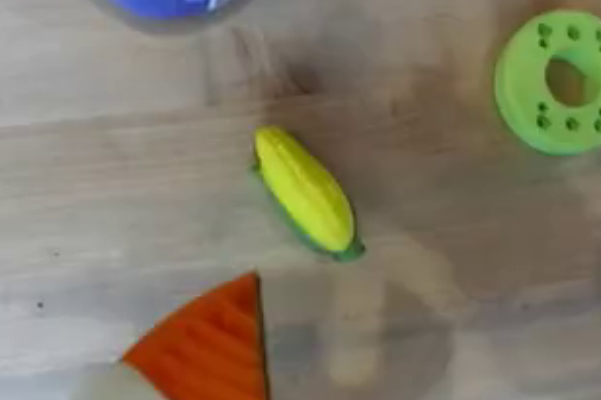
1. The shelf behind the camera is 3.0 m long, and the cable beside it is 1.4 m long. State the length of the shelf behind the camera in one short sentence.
The shelf is 3.0 m long.
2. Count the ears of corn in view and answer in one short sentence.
There is one ear of corn.
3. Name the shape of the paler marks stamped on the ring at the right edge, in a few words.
Paw prints
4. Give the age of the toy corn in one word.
Unknown
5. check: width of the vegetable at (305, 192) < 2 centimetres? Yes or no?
No
